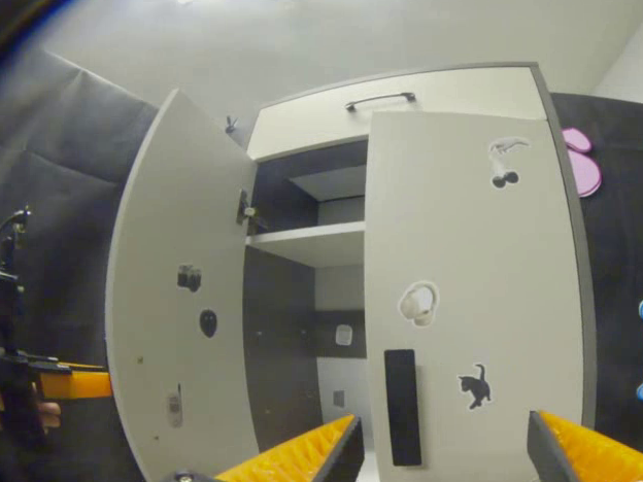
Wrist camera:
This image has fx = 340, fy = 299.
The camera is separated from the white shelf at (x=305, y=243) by 55.1 cm.
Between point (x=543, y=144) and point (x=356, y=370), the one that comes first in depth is point (x=543, y=144).
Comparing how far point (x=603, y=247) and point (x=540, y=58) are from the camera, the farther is point (x=540, y=58).
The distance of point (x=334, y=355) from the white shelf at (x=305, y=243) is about 32.2 cm.
